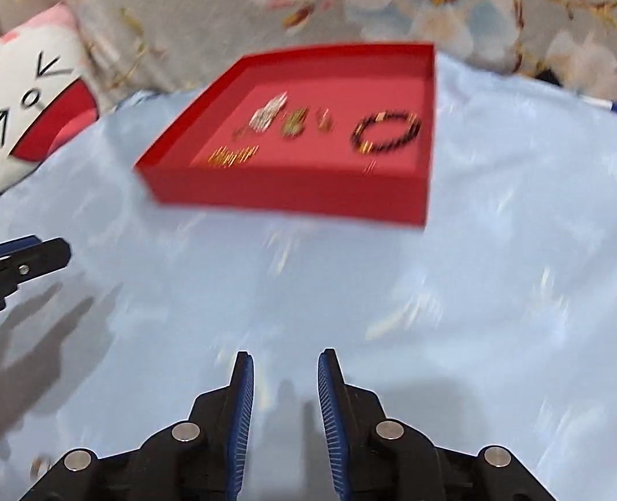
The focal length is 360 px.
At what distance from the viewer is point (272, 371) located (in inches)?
6.97

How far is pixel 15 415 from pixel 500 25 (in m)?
0.621

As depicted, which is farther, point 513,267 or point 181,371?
point 513,267

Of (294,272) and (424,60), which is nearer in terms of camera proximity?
(294,272)

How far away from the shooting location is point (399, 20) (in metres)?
0.389

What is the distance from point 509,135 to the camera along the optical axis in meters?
0.293

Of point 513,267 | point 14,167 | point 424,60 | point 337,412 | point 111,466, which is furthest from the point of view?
point 14,167

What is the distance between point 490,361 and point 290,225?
0.163 meters

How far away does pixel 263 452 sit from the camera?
144 millimetres

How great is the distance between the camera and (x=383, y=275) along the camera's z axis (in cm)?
21.6

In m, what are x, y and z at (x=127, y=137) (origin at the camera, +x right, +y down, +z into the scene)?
(-0.251, -0.164, 0.440)

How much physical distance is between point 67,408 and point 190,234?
16.1 centimetres

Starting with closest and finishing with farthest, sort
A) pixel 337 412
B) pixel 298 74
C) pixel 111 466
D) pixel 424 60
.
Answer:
1. pixel 111 466
2. pixel 337 412
3. pixel 424 60
4. pixel 298 74

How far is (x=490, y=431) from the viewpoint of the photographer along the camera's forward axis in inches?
5.33

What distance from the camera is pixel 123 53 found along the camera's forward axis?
0.532 metres

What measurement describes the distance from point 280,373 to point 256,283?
0.067 m

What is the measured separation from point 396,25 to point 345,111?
0.179 meters

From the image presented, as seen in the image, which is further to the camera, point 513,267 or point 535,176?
point 535,176

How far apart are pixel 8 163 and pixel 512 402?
71.7 centimetres

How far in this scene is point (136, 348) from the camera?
0.196 m

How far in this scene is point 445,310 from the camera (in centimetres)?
19.0

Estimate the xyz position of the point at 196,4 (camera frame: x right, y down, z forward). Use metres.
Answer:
(-0.161, -0.380, 0.433)

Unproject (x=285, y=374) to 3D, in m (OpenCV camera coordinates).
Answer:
(-0.012, 0.064, 0.175)
